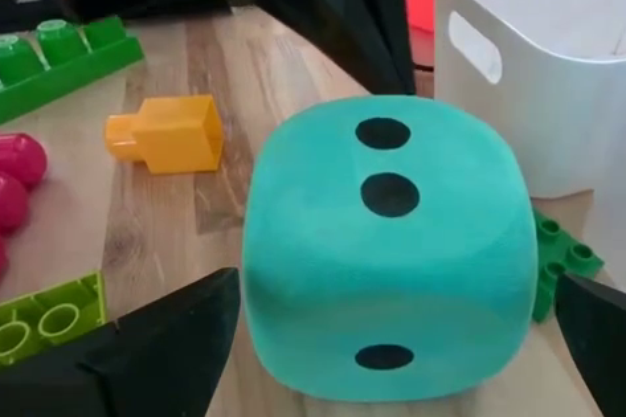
Determine the physical width of the teal die.
[a] 7.7 cm
[b] 16.0 cm
a
Report the depth value at the teal die.
[a] 45.4 cm
[b] 21.9 cm
[c] 94.4 cm
[d] 10.5 cm
d
